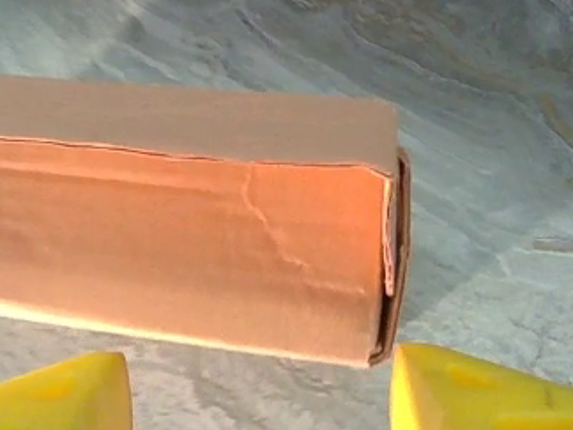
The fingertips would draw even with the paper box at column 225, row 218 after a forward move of 4 cm.
